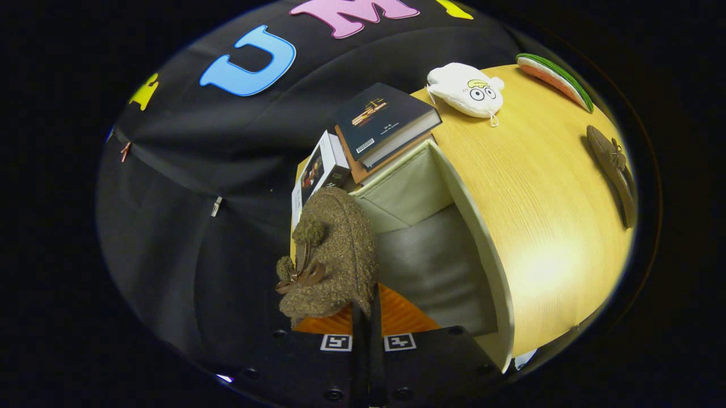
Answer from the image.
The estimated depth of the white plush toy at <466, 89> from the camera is 25.7cm.
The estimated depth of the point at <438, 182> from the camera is 22.3cm.
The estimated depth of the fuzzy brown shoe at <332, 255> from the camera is 13.3cm.
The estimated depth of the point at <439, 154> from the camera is 16.0cm.
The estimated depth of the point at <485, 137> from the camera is 29.9cm.
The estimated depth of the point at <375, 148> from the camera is 30.0cm.
